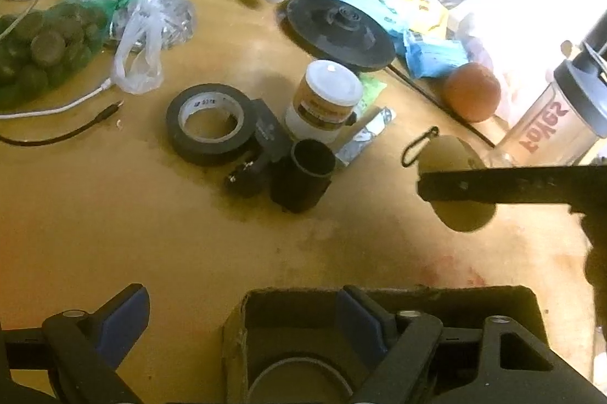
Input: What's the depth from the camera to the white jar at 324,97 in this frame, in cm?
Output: 33.0
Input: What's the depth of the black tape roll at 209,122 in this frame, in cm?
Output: 35.9
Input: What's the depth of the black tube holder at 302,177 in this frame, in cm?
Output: 29.9
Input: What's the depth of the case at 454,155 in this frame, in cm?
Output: 25.2
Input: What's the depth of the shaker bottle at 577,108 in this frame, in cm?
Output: 29.3
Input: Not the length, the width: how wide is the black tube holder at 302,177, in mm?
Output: 41
